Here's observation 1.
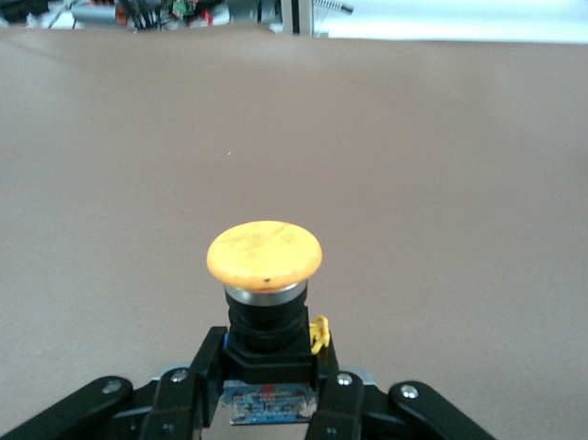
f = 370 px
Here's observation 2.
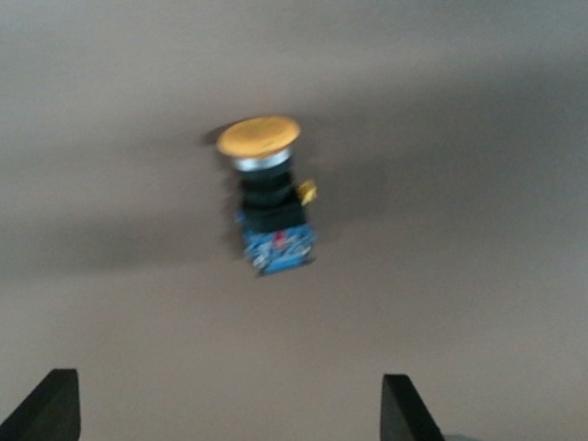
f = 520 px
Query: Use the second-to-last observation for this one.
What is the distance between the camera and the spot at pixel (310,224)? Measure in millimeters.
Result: About 288 mm.
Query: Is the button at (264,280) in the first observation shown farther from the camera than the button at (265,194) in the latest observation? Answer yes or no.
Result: No.
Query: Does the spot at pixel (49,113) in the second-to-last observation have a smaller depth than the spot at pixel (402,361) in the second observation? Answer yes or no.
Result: No.
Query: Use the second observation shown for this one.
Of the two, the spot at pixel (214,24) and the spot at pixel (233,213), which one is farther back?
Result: The spot at pixel (233,213).
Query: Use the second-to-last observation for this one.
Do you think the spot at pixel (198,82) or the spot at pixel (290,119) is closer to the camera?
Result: The spot at pixel (290,119).
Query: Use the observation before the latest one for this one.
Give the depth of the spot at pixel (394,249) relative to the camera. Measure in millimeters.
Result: About 267 mm.
